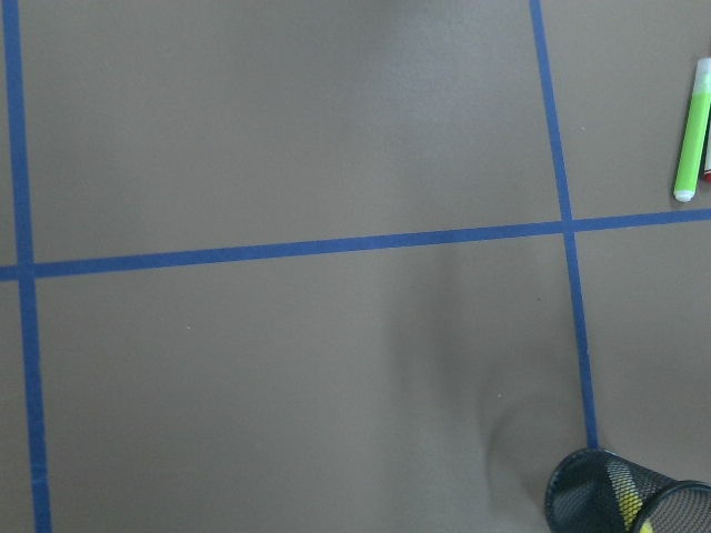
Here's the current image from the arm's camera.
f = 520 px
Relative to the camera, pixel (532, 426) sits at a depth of 16.0 inches.
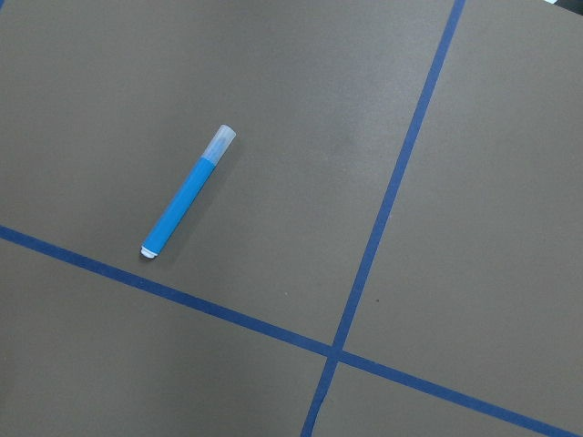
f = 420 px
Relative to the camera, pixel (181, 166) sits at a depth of 14.9 inches.
